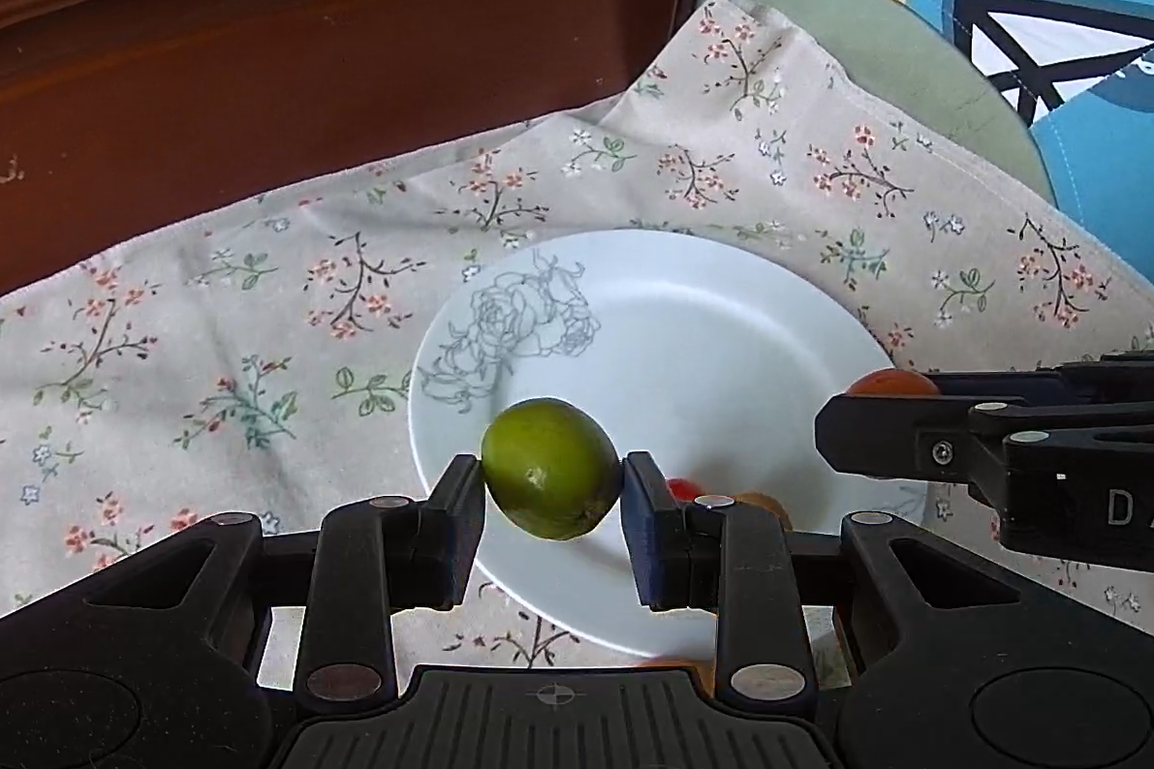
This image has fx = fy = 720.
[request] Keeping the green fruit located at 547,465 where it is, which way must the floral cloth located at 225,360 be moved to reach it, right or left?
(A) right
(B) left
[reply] A
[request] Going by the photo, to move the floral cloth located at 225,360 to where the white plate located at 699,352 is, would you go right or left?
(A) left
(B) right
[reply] B
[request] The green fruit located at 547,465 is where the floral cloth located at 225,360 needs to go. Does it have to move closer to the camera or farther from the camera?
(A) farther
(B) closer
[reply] B
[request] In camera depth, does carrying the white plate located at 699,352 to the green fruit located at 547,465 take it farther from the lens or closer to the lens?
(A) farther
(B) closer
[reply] B
